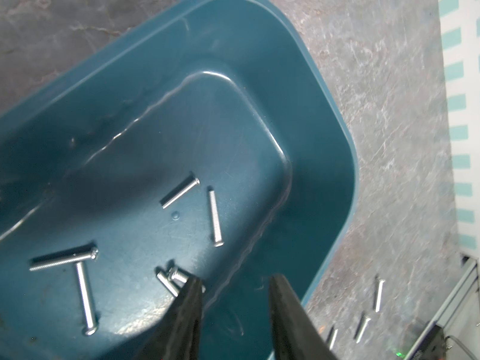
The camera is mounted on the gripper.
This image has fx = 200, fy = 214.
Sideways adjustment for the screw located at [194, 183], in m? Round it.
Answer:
0.03 to the left
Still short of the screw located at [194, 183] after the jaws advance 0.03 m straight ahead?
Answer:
yes
